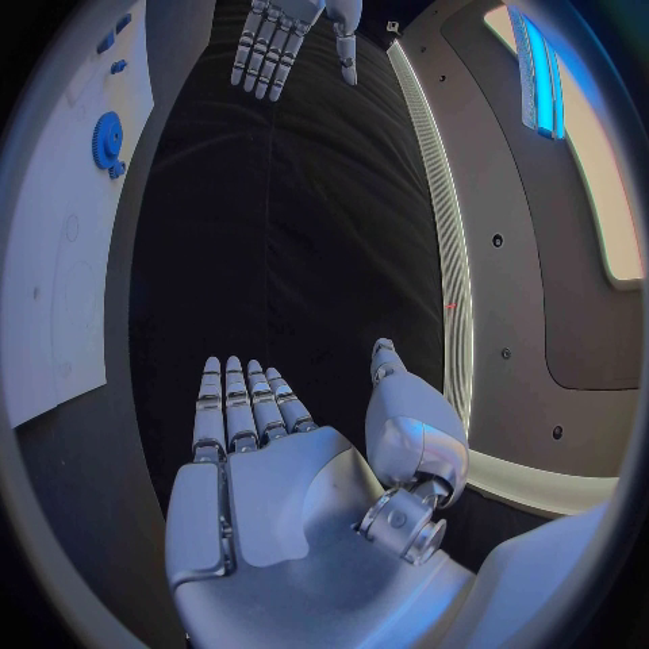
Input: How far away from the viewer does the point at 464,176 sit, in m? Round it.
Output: ~1.11 metres
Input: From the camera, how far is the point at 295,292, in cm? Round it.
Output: ~70 centimetres
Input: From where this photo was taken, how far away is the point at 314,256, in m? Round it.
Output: ~0.75 metres
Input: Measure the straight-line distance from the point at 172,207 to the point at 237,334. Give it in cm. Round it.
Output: ~45 centimetres
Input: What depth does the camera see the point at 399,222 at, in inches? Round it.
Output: ~42 inches
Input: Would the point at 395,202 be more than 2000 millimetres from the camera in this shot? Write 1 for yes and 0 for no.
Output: 0
